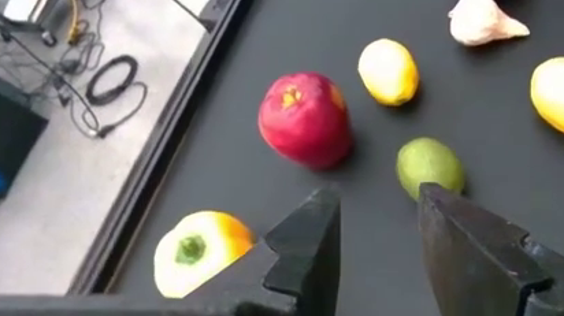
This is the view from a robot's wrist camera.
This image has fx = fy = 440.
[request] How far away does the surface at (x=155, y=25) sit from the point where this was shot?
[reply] 236.3 cm
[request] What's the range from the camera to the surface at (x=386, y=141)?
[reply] 39.5 cm
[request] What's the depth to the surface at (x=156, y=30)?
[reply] 232.8 cm
